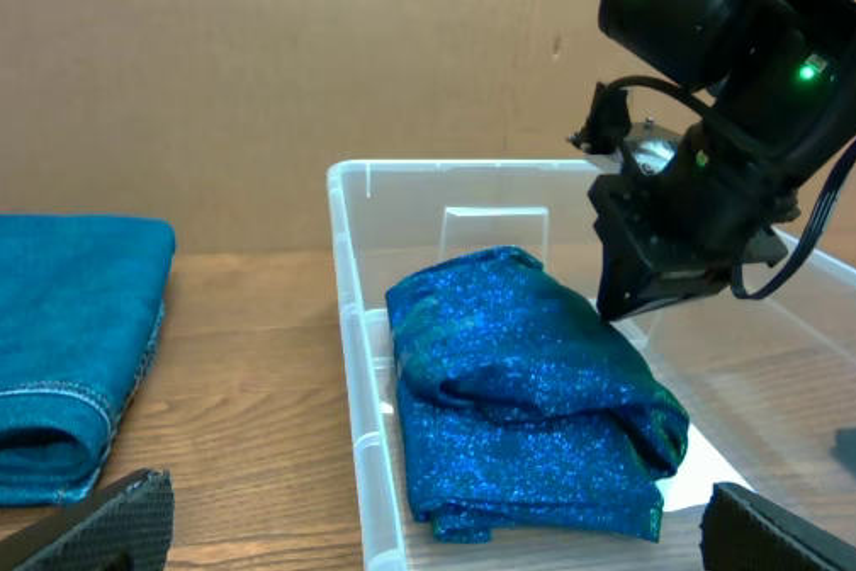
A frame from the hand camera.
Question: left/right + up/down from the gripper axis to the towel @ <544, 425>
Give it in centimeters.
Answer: right 5.8 centimeters / down 11.3 centimeters

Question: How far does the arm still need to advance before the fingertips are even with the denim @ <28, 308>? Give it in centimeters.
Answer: 25.9 centimeters

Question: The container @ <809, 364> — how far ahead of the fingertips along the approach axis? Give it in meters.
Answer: 0.209 meters

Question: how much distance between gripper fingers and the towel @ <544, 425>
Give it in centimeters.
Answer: 20.8 centimeters

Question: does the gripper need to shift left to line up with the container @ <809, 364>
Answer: no

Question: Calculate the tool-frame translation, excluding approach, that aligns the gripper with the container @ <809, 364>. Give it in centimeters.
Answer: right 22.4 centimeters / down 10.3 centimeters

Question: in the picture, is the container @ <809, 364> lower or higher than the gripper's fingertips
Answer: higher

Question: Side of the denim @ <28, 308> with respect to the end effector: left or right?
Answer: left

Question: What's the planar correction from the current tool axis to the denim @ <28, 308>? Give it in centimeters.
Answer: left 27.5 centimeters / down 9.0 centimeters

